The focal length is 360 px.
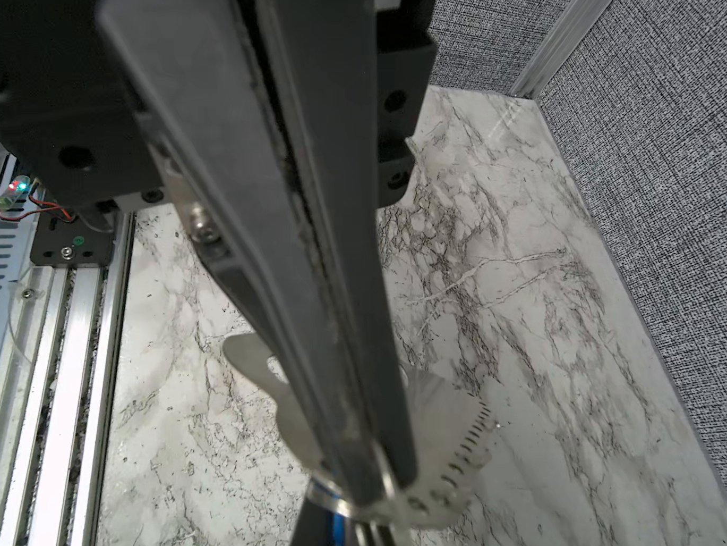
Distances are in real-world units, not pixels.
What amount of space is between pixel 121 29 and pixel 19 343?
1.328 ft

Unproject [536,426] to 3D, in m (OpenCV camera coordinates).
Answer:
(0.206, 0.173, 0.438)

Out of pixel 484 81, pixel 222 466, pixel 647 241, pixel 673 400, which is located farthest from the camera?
pixel 484 81

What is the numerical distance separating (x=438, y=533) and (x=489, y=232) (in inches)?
14.98

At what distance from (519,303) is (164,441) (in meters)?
0.460

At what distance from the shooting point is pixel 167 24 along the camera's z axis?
0.053 m

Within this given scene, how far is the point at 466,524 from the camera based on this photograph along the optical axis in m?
0.366

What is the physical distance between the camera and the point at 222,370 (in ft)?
1.188

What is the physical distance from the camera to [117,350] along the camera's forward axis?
1.159 feet

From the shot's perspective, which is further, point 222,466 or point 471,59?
point 471,59

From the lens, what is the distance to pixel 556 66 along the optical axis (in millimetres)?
746

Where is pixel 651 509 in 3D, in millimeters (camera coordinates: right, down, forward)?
(338, 261, 436)

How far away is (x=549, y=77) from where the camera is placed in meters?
0.763

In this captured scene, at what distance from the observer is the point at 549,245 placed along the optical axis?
1.909ft

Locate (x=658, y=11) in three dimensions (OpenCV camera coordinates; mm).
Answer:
(454, -376, 579)

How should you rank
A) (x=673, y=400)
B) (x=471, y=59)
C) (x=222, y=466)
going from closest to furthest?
(x=222, y=466), (x=673, y=400), (x=471, y=59)

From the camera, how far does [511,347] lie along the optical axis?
478 millimetres

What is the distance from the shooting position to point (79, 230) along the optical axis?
1.218 ft

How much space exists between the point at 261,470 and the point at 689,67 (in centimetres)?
75.8

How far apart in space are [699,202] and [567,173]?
19.2 centimetres

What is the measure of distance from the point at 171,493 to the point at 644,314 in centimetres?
69.6

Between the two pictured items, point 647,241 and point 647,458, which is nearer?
point 647,458
